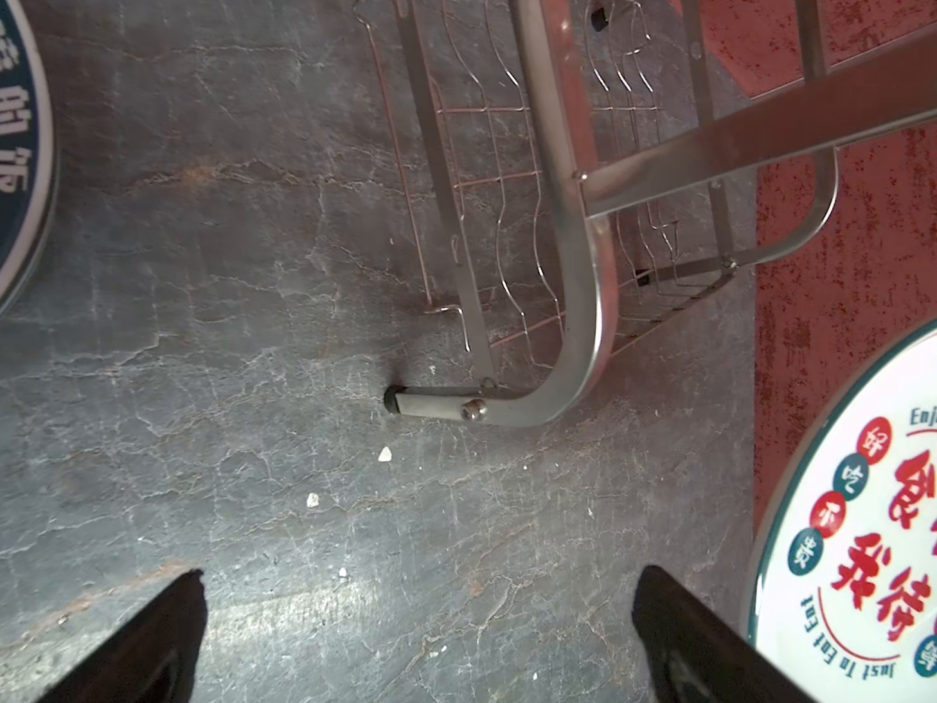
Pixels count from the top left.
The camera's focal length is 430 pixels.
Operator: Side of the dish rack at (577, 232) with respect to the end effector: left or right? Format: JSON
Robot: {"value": "right"}
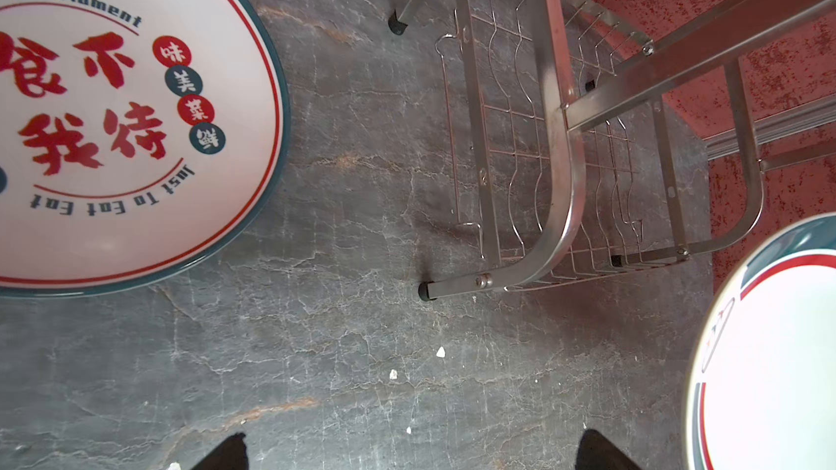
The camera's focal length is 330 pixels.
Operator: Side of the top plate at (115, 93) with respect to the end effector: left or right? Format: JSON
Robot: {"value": "left"}
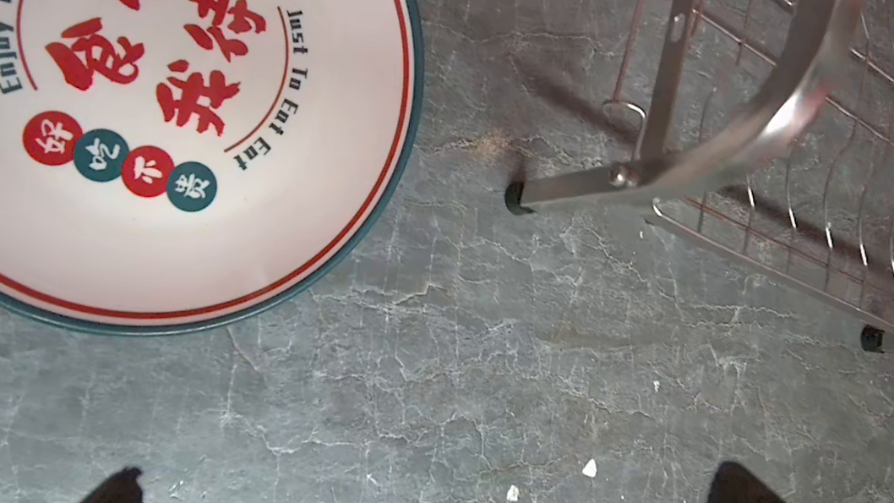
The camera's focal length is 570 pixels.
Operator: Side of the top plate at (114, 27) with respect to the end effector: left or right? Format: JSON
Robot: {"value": "left"}
